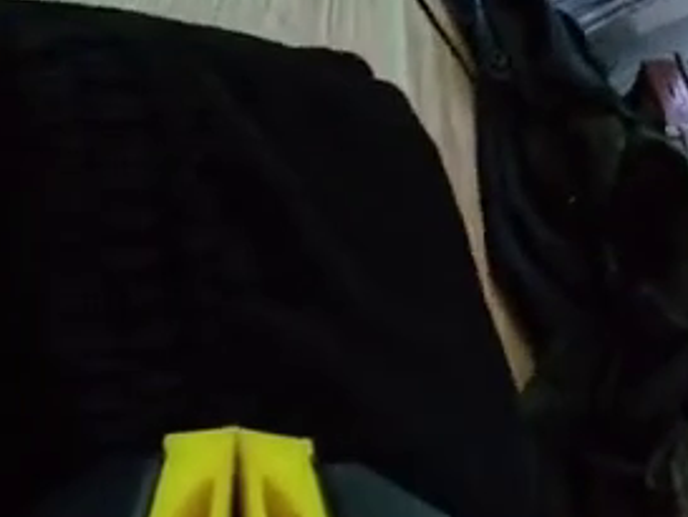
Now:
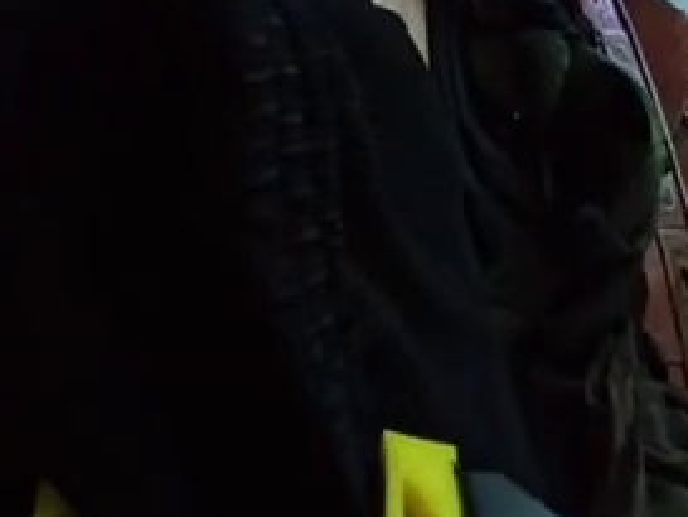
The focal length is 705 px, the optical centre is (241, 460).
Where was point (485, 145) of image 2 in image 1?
[536, 229]
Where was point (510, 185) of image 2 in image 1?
[563, 268]
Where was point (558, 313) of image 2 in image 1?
[615, 394]
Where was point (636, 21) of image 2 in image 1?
out of view
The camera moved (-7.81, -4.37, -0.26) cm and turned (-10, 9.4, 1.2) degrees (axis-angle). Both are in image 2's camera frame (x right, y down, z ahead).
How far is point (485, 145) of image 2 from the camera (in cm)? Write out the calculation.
Match in image 1: (536, 229)
Lens distortion: too large to triangulate
Estimated depth ≈ 82.3 cm
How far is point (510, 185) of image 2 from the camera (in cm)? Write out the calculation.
Match in image 1: (563, 268)
Lens distortion: too large to triangulate
Estimated depth ≈ 83.6 cm
